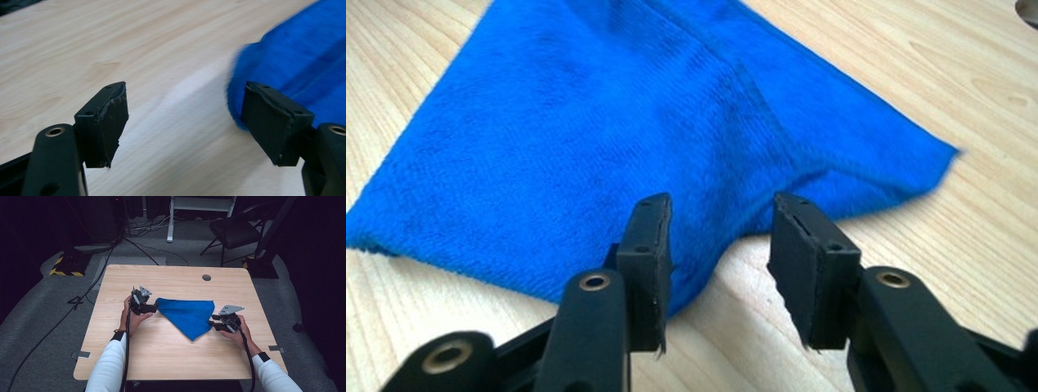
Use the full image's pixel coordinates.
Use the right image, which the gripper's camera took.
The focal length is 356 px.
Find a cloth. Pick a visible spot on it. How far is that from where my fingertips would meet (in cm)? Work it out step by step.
Where the fingertips would meet: at (719, 216), depth: about 11.2 cm
Cloth: at (632, 123), depth: about 15.8 cm
Ahead = object depth - fingertip depth = 15.8 - 11.2 = 4.6 cm
Right of the fingertips: about -3.5 cm
Down from the fingertips: about -3.9 cm
Total distance = sqrt(ahead^2 + right^2 + down^2) = sqrt(4.6^2 + (-3.5)^2 + (-3.9)^2) = 7.0 cm
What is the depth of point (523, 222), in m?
0.12
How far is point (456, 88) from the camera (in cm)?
16.1
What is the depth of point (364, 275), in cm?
12.4
